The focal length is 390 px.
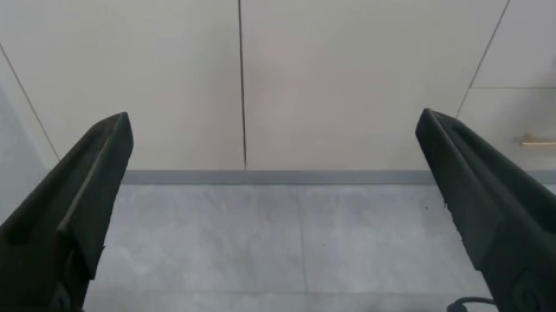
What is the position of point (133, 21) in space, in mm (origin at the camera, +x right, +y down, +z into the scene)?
(-235, -219, 593)

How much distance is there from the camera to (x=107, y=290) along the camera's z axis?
804 millimetres

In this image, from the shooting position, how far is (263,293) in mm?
824

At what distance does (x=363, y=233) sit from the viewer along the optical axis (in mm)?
927

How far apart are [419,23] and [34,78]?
68.1 centimetres

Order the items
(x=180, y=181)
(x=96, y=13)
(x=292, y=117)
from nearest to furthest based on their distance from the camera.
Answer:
(x=96, y=13)
(x=292, y=117)
(x=180, y=181)

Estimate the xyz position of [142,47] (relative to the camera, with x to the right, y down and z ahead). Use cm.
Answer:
(-23.1, -18.6, 62.8)

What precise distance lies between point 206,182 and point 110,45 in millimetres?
456

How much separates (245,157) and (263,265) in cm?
24.5

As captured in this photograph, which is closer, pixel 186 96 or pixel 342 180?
pixel 186 96

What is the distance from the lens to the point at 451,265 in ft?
2.927

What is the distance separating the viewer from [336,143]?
33.00 inches

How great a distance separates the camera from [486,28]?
25.72 inches

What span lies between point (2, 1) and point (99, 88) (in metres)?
0.201

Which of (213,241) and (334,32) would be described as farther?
(213,241)

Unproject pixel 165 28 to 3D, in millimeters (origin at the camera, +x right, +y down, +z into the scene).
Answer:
(-185, -210, 606)

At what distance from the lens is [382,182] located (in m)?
1.019

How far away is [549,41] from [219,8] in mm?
578

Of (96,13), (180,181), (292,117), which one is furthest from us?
(180,181)

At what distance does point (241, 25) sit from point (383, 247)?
23.57 inches

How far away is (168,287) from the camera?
818 mm

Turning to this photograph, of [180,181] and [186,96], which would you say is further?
[180,181]

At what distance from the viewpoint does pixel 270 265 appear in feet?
2.833
